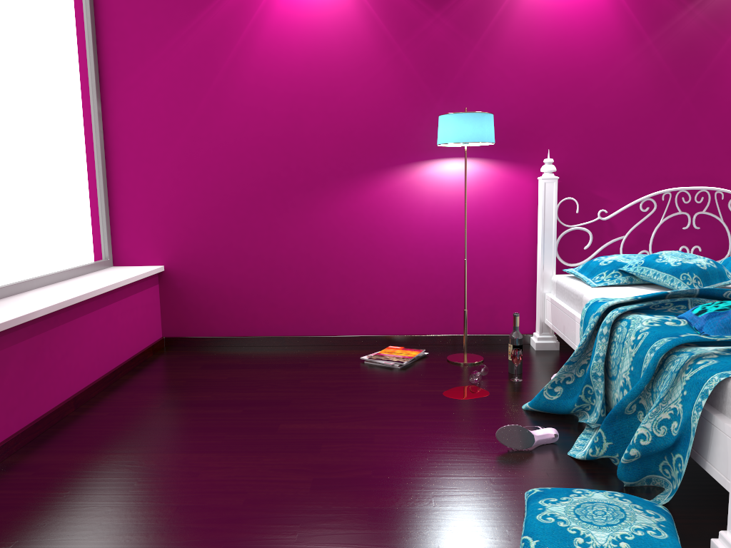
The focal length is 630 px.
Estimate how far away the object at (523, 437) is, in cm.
233.8
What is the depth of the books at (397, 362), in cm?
353.5
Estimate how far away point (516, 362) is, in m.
3.073
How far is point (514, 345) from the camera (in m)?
3.184
